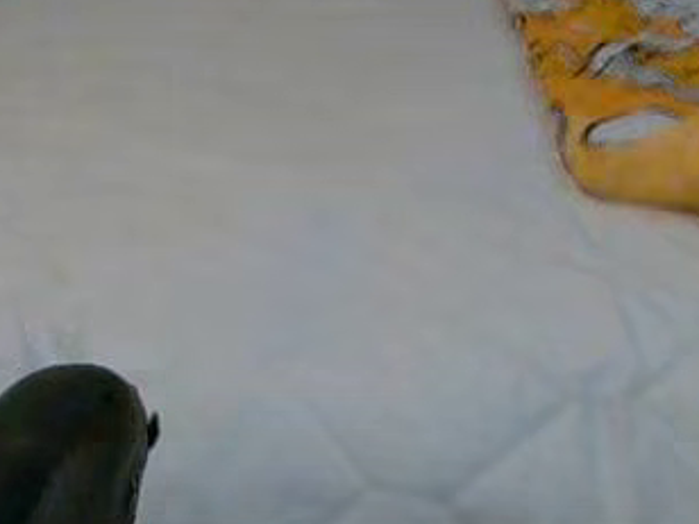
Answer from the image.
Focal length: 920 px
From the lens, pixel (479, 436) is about 43.0 cm away.
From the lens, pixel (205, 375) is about 45.5 cm away.
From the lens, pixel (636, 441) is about 42.6 cm away.
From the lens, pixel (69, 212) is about 61.3 cm away.
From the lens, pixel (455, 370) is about 45.9 cm away.
